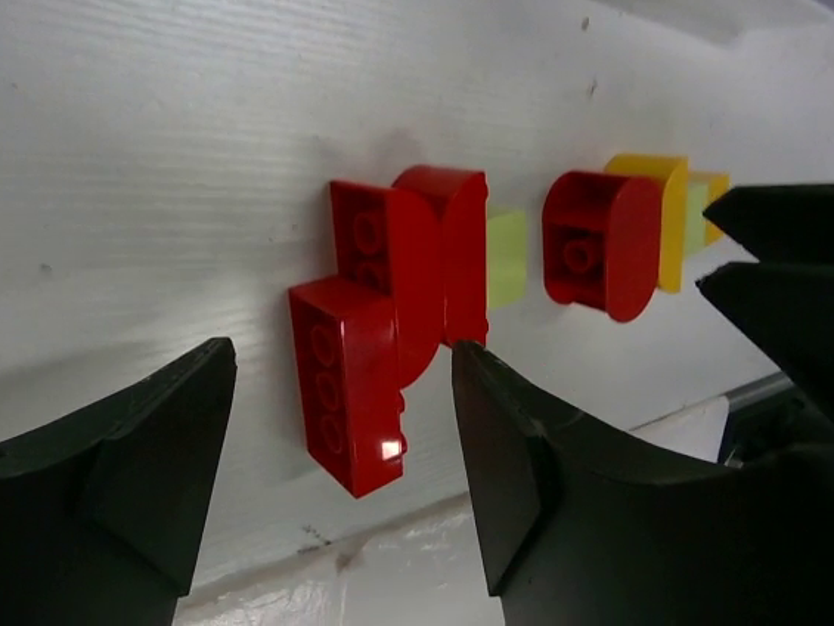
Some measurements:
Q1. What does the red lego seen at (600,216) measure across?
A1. roughly 4.9 cm

